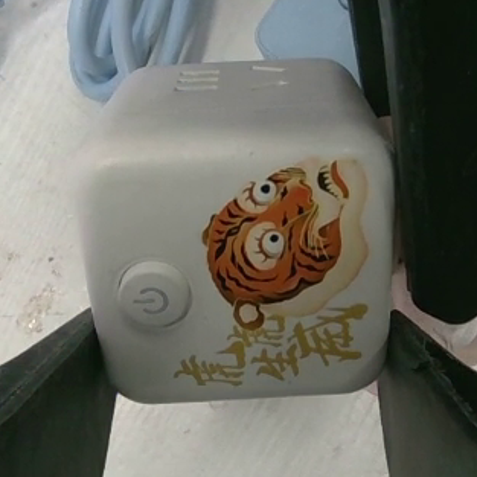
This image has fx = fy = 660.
object width the white cube socket: 53 millimetres
range to the white cube socket: 110 millimetres
